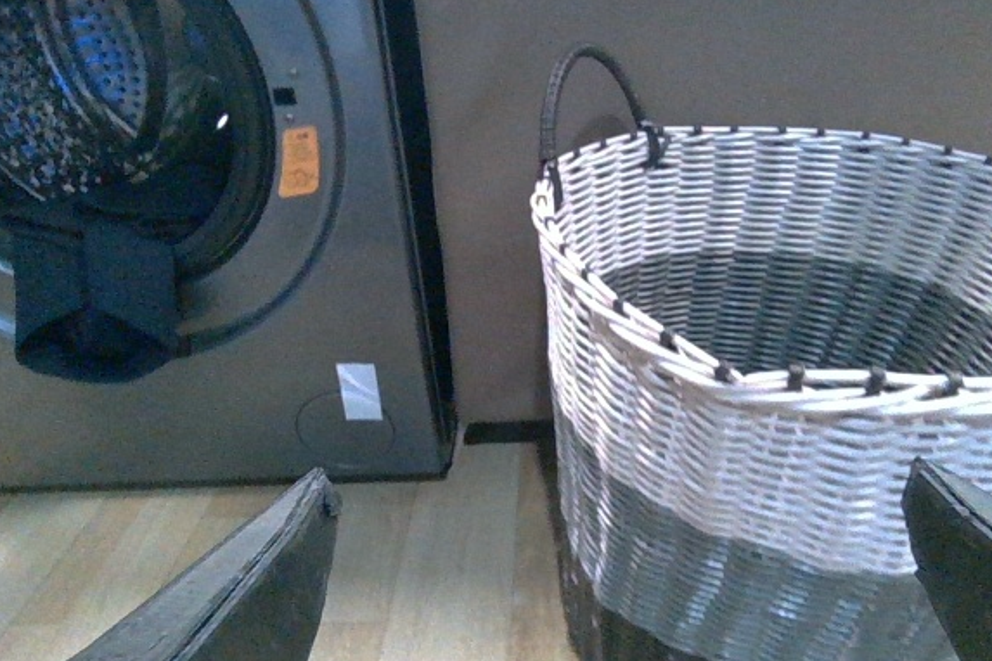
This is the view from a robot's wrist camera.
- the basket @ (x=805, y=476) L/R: right
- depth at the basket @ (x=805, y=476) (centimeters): 33.7
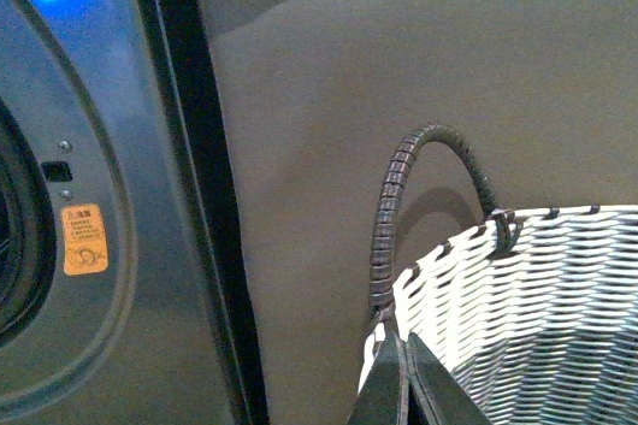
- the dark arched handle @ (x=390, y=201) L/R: right
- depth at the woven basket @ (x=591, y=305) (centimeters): 37.6
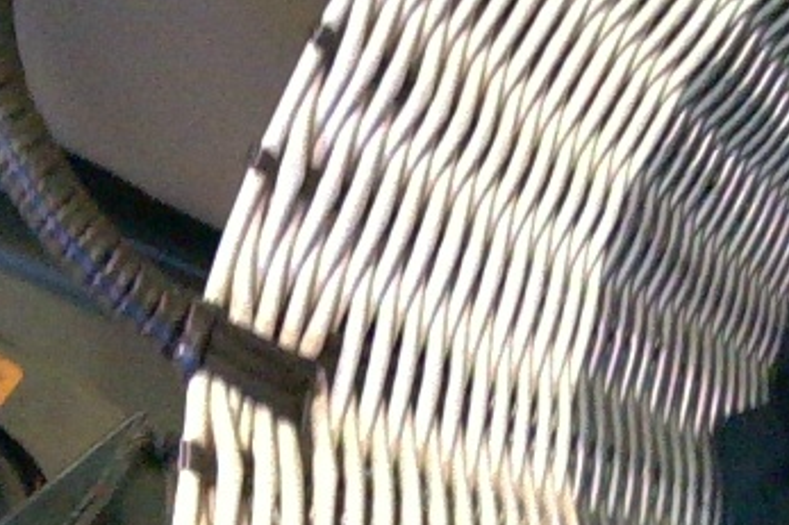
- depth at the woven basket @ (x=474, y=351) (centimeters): 23.4
